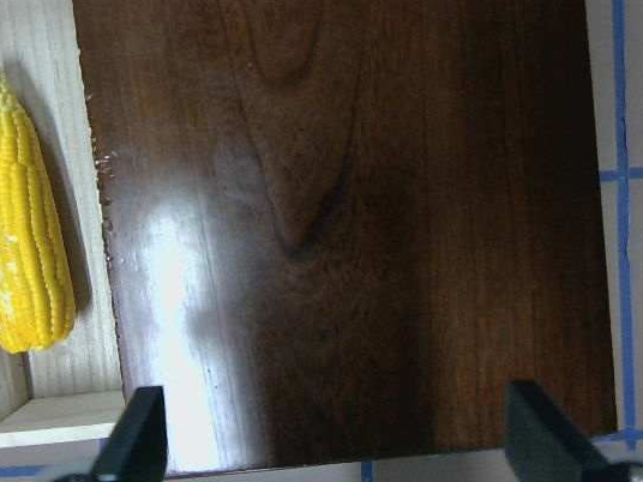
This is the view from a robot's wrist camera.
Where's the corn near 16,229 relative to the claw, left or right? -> Left
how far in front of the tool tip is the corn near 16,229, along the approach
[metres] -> Around 0.23 metres
